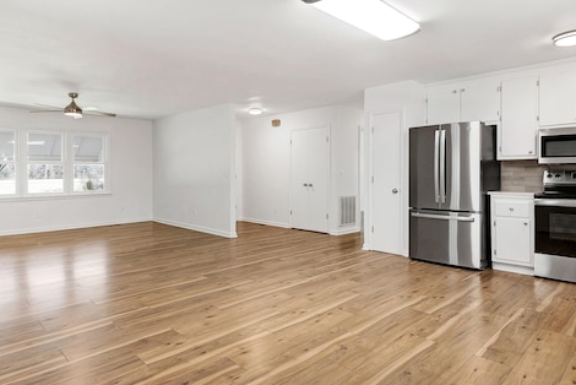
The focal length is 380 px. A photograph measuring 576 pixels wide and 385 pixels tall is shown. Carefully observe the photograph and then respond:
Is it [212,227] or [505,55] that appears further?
[212,227]

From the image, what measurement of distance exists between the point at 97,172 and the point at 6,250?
3.08 metres

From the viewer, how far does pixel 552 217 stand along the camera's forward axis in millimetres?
4527

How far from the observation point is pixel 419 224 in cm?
537

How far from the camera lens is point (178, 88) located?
18.2ft

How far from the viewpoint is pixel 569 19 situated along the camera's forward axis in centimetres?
336

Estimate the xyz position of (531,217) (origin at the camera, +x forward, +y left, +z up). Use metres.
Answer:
(4.72, -2.78, -0.28)

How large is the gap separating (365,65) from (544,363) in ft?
10.9

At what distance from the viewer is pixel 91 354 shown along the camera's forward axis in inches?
96.3

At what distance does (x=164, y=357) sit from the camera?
2459 millimetres

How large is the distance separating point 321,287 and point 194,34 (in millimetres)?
2811

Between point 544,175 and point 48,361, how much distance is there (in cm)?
539

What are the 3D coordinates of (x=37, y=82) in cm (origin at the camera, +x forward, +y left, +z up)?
(485, 350, 153)

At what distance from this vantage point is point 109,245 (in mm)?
6025

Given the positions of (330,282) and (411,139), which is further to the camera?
(411,139)

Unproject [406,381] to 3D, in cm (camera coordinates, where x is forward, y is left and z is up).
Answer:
(233, -67, -109)

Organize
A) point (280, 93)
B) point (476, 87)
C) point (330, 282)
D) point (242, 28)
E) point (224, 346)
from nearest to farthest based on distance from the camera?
point (224, 346) < point (242, 28) < point (330, 282) < point (476, 87) < point (280, 93)

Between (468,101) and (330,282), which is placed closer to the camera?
(330,282)

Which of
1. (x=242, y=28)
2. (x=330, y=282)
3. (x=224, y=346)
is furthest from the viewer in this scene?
(x=330, y=282)

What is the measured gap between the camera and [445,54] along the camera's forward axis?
4.23m

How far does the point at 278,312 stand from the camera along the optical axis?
3.34m

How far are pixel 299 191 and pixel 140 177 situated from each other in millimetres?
3971

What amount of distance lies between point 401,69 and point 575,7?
1.85m
